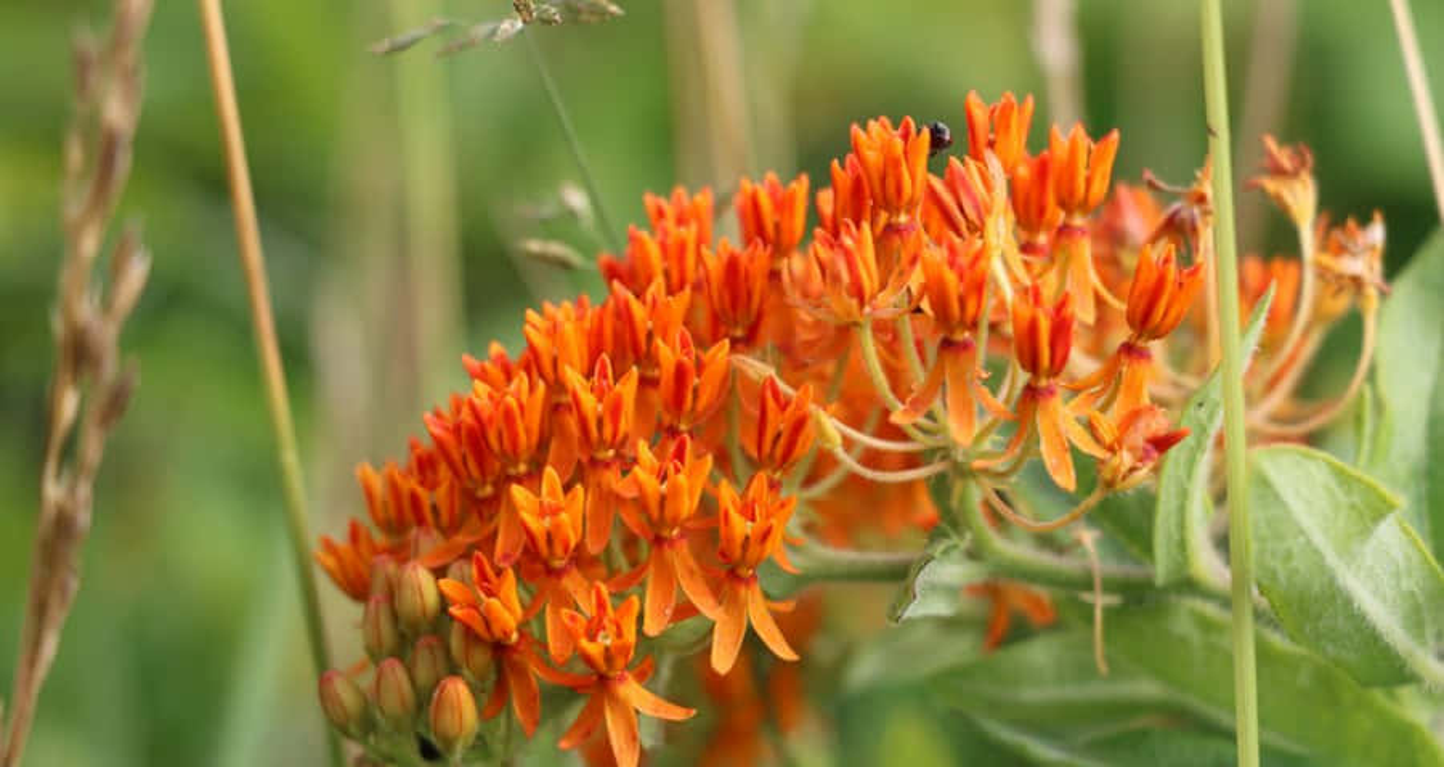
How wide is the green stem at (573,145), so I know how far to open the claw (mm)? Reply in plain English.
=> From the image, the width of the green stem at (573,145) is estimated at 1 mm.
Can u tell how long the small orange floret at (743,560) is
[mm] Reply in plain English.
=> Based on the photo, the length of the small orange floret at (743,560) is estimated at 14 mm.
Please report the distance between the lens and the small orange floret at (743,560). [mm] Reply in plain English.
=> Seen from the camera, the small orange floret at (743,560) lies at a depth of 184 mm.
